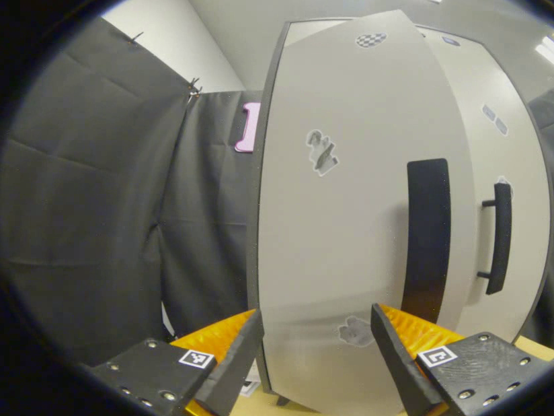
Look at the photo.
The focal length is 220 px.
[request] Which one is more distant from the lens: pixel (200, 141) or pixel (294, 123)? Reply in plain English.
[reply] Of pixel (200, 141) and pixel (294, 123), the more remote from the camera is pixel (200, 141).
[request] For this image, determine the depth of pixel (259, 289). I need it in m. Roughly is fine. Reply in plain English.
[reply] The camera depth at pixel (259, 289) is 0.30m.
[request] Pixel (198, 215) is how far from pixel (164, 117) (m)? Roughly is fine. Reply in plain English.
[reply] Between pixel (164, 117) and pixel (198, 215), the distance is 0.61m.
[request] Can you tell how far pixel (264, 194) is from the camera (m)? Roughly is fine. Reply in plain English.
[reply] In camera coordinates, pixel (264, 194) has a depth of 0.31m.
